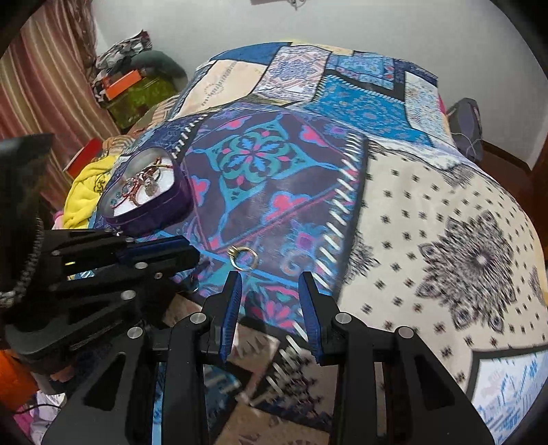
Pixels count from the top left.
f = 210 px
Range to the spot at pixel 441,293?
Options: 96 mm | 66 mm

96 mm

Need depth of the spot at pixel 325,288 from the camera.
Options: 85 mm | 142 mm

142 mm

Find the real distance, not the image one, between the spot at pixel 325,288 and the spot at pixel 327,308.
Options: 12 mm | 6 mm | 58 mm | 27 mm

58 mm

Compute the depth of the spot at pixel 413,122 in camera coordinates.
Options: 356 mm | 769 mm

356 mm

From where this photo was taken, how far away is the spot at pixel 133,231?
Options: 84 mm | 181 mm | 124 mm

181 mm

Say which is more distant from the camera: the spot at pixel 314,125 or the spot at pixel 430,302.
Options: the spot at pixel 430,302 | the spot at pixel 314,125

the spot at pixel 314,125

distance camera the spot at pixel 327,308
Options: 207 mm | 86 mm | 134 mm | 321 mm

86 mm

Next, the distance between the spot at pixel 133,231 and the spot at pixel 430,302.
Options: 60 mm | 526 mm | 123 mm | 254 mm

254 mm

